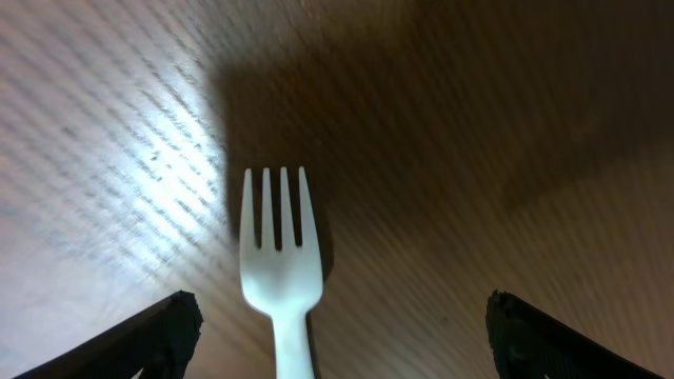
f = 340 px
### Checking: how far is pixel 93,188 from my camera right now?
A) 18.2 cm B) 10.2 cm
B

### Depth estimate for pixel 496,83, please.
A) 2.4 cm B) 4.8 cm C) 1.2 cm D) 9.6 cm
D

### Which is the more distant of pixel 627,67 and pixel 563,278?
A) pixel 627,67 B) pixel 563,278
B

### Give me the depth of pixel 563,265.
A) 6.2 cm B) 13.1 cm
B

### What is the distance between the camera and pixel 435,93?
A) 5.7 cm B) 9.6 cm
B

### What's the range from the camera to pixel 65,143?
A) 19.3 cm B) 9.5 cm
B

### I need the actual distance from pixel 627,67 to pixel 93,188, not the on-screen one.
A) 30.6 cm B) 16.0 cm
B

